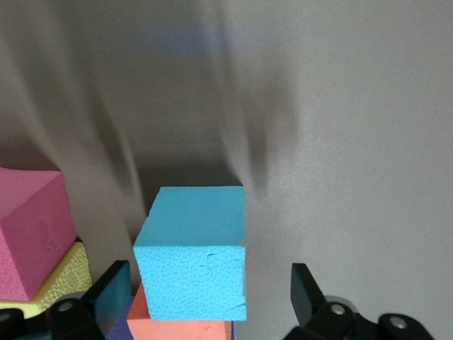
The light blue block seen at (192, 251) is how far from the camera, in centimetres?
13.8 centimetres

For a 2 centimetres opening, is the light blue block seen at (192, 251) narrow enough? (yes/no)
no

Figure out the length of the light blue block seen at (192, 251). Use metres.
0.081 metres

